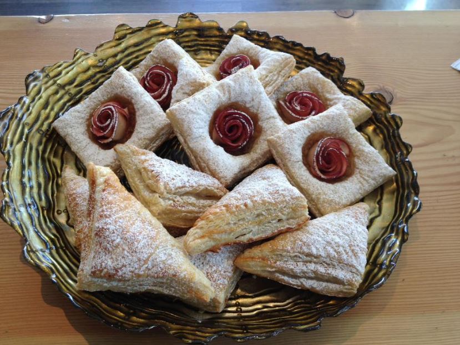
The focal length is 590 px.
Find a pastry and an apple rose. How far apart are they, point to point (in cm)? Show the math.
Pastry: pixel (132, 246), depth ≈ 42.3 cm
Apple rose: pixel (300, 106), depth ≈ 53.4 cm
Difference across the image ≈ 17.5 cm
Depth difference = 53.4 - 42.3 = 11.1 cm
Total distance = √(difference across the image² + depth difference²) = √(17.5² + 11.1²) = 20.7 cm
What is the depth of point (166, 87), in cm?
53.4
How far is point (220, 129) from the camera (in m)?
0.497
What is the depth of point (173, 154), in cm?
53.0
